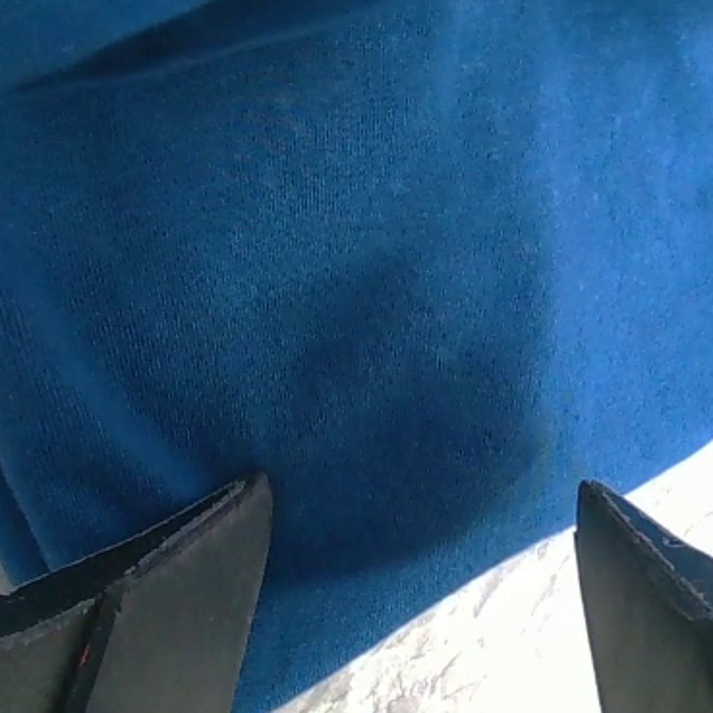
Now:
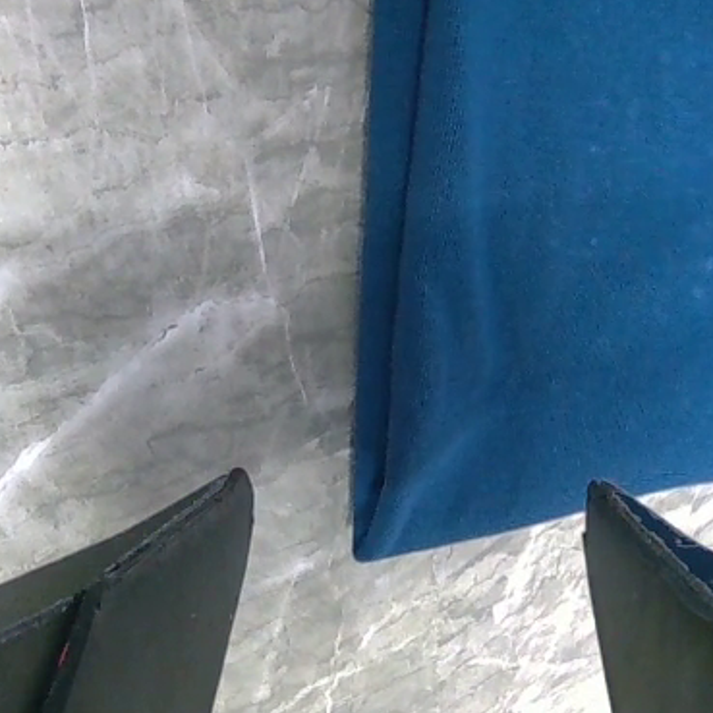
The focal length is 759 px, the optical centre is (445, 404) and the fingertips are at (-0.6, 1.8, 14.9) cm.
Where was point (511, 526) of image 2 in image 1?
[328, 672]
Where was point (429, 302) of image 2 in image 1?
[61, 495]
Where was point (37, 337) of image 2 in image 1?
out of view
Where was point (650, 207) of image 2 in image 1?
[338, 280]
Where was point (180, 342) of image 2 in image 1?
out of view
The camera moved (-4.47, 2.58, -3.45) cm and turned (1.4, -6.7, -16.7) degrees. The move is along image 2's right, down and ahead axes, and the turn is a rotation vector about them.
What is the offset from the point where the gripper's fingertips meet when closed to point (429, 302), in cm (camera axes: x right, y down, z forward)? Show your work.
In image 1: (61, 495)
Lens distortion: small
With the camera's turn undone = (61, 495) rotated by (-1.4, 6.7, 16.7) degrees = (153, 412)
Parallax in x = 153 − 429 = -276 px
Pixels from centre = 153 − 445 = -292 px
Depth = (focal length × move right − pixels from centre × move ahead) / parallax = (759 × (-4.47) − (-292) × (-3.45)) / (-276) = (-3392.73 − 1007.4) / (-276) = -4400.13 / (-276) = 15.9 cm
Right of the camera = (x − centre x) × depth / focal length = (429 − 445) × 15.9 / 759 = -0.3 cm
Down from the camera = (y − centre y) × depth / focal length = (302 − 404) × 15.9 / 759 = -2.1 cm
Offset = (right, down, depth) − fingertips = (-0.3, -2.1, 15.9) − (-0.6, 1.8, 14.9) = (0.3, -3.9, 1.0) cm
Would the fingertips close on that exact spot? no
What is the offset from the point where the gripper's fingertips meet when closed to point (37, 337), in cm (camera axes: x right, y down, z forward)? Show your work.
In image 1: out of view, so can't triangulate
Depth by eye ≈ 13.5 cm
Right of the camera = (x − centre x) × depth / focal length = (37 − 445) × 13.5 / 759 = -7.3 cm
Down from the camera = (y − centre y) × depth / focal length = (337 − 404) × 13.5 / 759 = -1.2 cm
Offset = (right, down, depth) − fingertips = (-7.3, -1.2, 13.5) − (-0.6, 1.8, 14.9) = (-6.7, -3.0, -1.4) cm
Would the fingertips close on that exact spot? no
